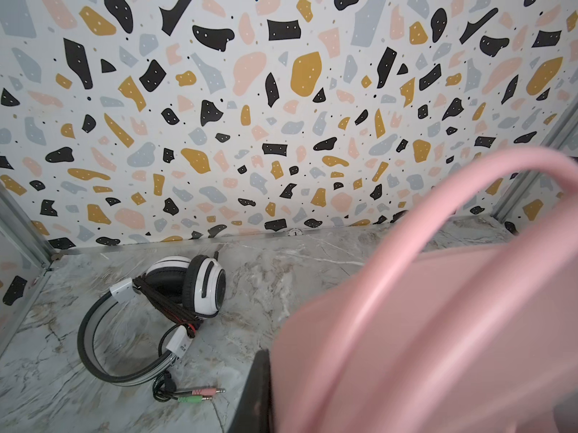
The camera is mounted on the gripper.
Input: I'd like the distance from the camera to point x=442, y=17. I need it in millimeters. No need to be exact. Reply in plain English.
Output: From the viewpoint of this photo, point x=442, y=17 is 432 mm away.
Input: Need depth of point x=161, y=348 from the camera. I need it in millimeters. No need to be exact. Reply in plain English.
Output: The estimated depth of point x=161, y=348 from the camera is 356 mm.
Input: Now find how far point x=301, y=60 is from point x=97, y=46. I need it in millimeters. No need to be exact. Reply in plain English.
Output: The Euclidean distance from point x=97, y=46 to point x=301, y=60 measures 308 mm.
